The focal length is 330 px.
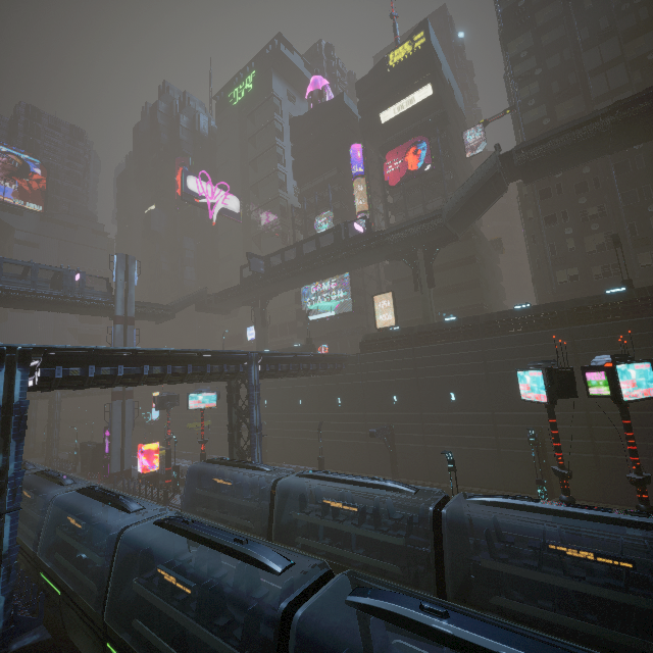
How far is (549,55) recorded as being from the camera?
35.8 meters

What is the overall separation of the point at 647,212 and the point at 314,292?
127 ft

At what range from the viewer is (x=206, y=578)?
1092 cm

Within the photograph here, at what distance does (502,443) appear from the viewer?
84.0 ft

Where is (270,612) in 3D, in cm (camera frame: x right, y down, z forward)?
(-154, 790, 902)

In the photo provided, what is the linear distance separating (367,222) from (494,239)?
22.7m

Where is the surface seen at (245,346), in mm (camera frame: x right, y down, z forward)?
(-17220, 4224, 69312)

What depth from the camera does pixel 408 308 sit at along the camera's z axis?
140 feet

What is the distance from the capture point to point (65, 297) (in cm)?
3659

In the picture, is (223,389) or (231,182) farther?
(231,182)

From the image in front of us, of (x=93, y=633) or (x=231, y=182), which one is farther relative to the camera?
(x=231, y=182)

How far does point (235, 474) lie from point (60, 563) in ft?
28.9

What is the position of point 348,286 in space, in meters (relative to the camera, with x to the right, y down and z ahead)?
(3.26, -5.99, 48.56)

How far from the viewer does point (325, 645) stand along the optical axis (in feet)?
23.5

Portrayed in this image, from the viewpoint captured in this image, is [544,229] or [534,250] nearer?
[544,229]

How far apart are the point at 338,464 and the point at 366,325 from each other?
1961 cm

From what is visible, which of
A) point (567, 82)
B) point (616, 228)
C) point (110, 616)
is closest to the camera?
point (110, 616)

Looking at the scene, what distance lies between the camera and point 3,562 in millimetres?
13297

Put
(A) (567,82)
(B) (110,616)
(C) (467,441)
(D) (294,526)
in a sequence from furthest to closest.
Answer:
(A) (567,82) > (C) (467,441) > (D) (294,526) > (B) (110,616)

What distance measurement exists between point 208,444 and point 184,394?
35.0ft

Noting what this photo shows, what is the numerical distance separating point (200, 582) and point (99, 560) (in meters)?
4.56

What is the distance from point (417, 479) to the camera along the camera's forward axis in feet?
98.0

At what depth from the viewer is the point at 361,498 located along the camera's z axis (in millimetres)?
26172
